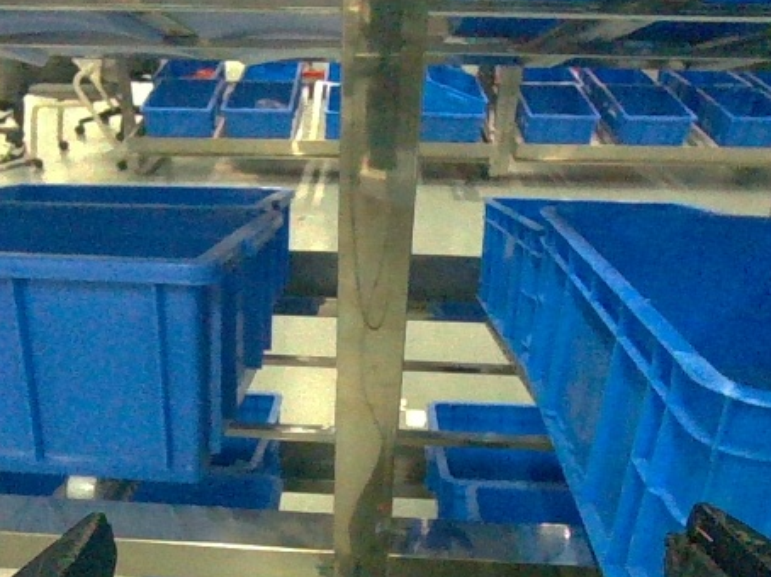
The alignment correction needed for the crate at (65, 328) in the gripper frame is 19.6 cm to the left and 14.8 cm down.
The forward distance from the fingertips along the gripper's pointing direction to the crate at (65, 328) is 35.0 cm.
